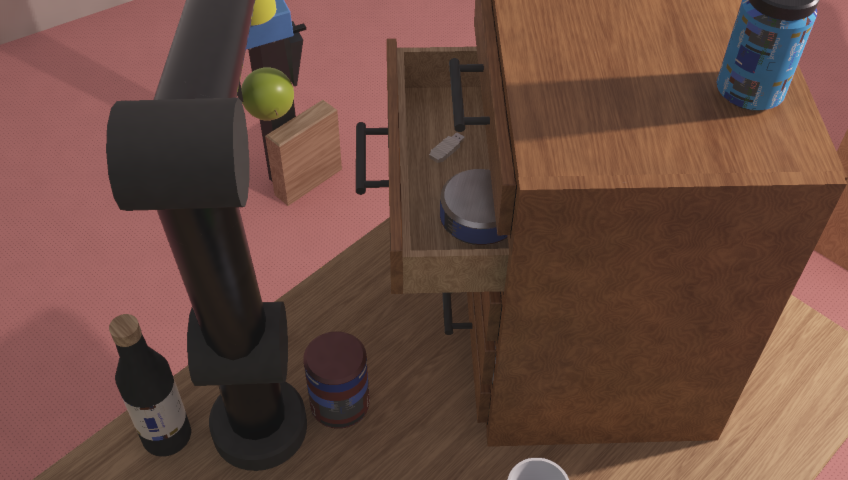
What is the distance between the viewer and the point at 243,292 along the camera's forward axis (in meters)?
0.913

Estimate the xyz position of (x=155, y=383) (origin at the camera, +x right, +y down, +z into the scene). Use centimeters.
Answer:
(-29.4, 15.7, 105.9)

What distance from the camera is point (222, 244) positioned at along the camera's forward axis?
83.6cm

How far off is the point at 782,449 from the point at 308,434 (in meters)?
0.579

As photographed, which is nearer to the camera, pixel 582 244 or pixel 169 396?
pixel 582 244

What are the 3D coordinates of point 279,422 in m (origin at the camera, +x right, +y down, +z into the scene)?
(-0.171, 0.216, 1.145)

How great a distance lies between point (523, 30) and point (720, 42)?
7.68 inches

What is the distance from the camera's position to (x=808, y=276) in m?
2.560

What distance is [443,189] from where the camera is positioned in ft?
3.342

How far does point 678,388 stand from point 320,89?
212.1 centimetres

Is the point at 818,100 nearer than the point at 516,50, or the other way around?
the point at 516,50

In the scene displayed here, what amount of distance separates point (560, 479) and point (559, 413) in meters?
0.097

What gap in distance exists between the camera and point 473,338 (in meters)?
1.211

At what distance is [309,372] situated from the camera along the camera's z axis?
3.662 feet

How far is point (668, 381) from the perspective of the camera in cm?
107.6

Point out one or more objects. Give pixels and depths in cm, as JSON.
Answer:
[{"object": "can", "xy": [470, 208], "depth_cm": 99.9}]

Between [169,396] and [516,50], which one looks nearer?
[516,50]

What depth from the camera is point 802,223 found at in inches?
34.41
